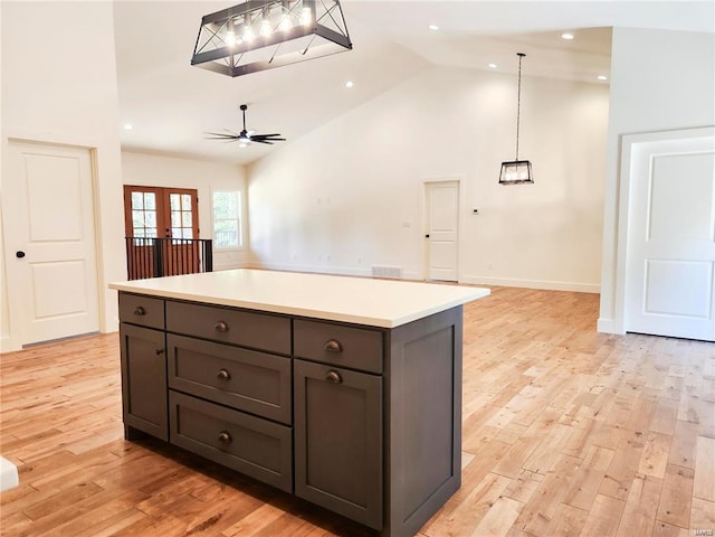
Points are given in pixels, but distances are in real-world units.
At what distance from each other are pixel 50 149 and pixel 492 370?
14.8 feet

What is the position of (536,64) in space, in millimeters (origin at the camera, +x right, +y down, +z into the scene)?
(2597, -2953, 6977)

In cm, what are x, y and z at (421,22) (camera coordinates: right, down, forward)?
(79, -300, 589)

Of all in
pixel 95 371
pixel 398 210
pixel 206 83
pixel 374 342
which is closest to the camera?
pixel 374 342

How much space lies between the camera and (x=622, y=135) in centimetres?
484

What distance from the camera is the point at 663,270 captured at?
482cm

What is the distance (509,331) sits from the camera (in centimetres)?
519

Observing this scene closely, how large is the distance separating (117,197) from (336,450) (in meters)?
4.41

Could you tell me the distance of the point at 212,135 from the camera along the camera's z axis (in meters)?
9.86

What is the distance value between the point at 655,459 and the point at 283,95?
7962 millimetres

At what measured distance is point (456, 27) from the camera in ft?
18.9

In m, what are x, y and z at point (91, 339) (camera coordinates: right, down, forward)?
(-2.67, 0.71, 4.83)

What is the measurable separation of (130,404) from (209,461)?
1.95ft

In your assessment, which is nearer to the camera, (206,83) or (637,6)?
(637,6)

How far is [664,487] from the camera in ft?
7.03

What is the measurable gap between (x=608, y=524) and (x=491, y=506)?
1.45 ft

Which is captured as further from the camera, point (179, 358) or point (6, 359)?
point (6, 359)

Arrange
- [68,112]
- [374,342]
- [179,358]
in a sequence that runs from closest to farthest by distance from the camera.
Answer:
[374,342]
[179,358]
[68,112]

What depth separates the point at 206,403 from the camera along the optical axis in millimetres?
2203

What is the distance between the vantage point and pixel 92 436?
8.86 feet

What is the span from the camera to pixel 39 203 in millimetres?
4555

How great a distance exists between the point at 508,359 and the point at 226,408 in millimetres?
2793

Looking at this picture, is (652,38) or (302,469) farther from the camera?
(652,38)
